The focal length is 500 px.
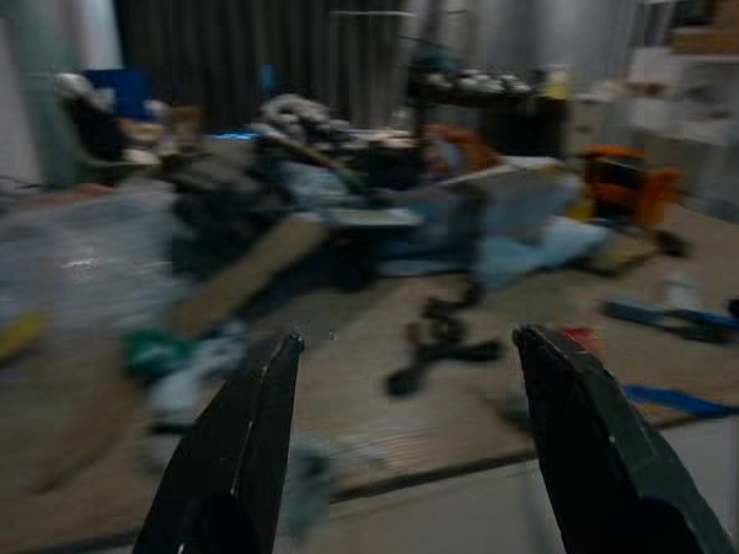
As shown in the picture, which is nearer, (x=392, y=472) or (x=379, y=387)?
(x=392, y=472)

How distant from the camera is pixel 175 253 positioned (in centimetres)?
43.2

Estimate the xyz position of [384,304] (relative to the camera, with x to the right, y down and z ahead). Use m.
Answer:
(0.014, 0.025, 0.460)

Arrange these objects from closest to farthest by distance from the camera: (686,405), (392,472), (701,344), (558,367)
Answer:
(558,367), (392,472), (686,405), (701,344)

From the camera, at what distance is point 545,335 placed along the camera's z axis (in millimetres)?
102

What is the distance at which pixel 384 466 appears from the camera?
0.922ft

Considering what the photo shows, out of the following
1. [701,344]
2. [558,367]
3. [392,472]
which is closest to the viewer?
[558,367]

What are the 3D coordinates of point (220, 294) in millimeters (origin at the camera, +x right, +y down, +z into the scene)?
(-119, 14, 401)

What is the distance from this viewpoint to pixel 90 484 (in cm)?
26.6

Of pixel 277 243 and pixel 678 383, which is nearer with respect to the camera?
pixel 678 383

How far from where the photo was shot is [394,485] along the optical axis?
273 millimetres

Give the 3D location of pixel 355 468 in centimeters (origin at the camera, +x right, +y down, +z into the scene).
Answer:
(-0.7, 10.7, 27.6)

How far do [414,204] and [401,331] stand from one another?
0.216 meters

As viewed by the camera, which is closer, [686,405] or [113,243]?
[686,405]

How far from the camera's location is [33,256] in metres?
0.390

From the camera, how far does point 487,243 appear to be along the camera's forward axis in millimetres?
513

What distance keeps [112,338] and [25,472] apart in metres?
0.113

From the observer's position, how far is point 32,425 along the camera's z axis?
30.5 cm

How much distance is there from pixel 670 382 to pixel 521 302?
0.144 metres

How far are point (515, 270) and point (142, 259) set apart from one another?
0.350 metres

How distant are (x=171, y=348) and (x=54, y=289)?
10.9cm

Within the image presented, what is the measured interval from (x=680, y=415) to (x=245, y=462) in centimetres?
34.8

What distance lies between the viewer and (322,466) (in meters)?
0.268
